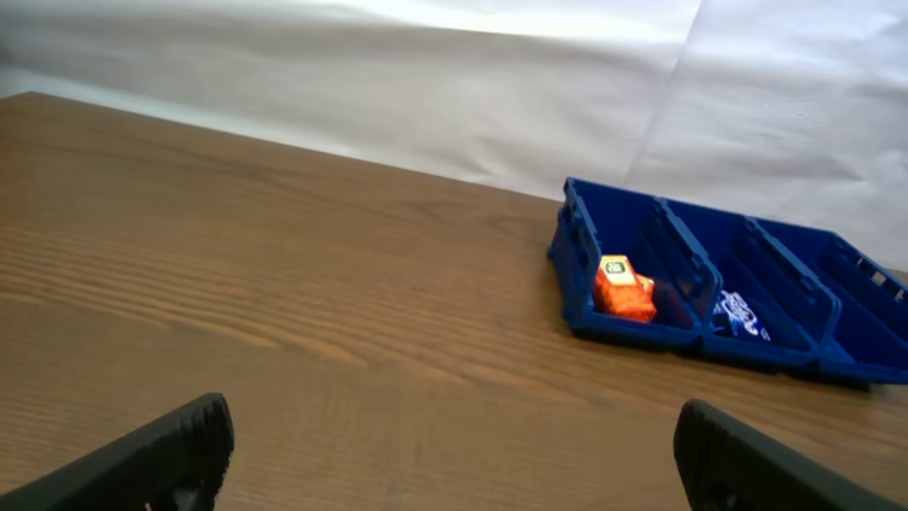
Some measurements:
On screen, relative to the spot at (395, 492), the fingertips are higher.
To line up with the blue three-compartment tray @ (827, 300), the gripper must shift right.
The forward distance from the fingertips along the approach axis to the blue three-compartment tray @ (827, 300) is 10.1 inches.
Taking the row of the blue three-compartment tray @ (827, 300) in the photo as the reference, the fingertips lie below it.
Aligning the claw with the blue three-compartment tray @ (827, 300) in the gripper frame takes 11.4 inches to the right and 4.7 inches down.
